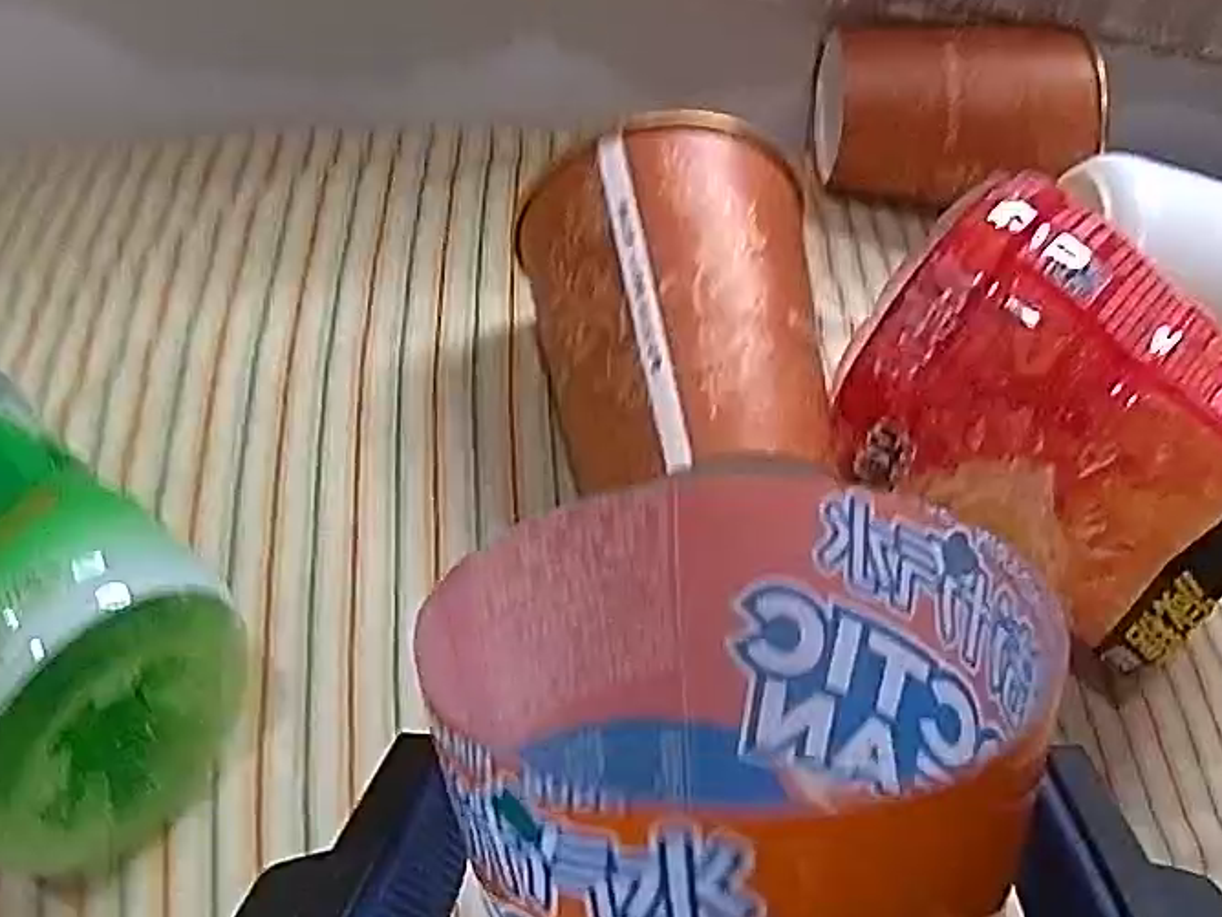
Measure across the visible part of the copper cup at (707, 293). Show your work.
True span ≈ 6.0 cm
Opposite edges: (536, 314), (807, 281)
Span in the image = √((807 − 536)² + (314 − 281)²) = 273 px
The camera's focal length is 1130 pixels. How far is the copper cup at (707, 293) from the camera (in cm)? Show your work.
Distance = focal length × true span ÷ span in the image = 1130 × 6.0 ÷ 273 = 24.8 cm
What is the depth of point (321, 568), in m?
0.232
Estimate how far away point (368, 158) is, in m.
0.320
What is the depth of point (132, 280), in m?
0.268
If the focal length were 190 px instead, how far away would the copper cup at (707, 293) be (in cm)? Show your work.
Distance = focal length × true span ÷ span in the image = 190 × 6.0 ÷ 273 = 4.2 cm
